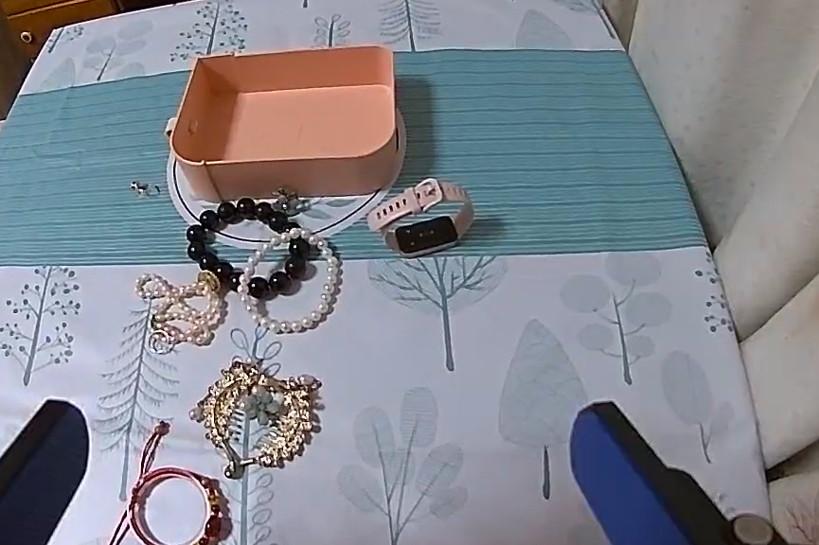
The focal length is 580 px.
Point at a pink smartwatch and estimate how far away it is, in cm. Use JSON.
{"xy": [424, 237], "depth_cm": 40.6}
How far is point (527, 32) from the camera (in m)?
0.53
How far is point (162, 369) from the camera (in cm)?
38.8
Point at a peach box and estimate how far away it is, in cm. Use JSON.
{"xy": [304, 121], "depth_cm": 49.8}
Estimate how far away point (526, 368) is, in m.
0.35
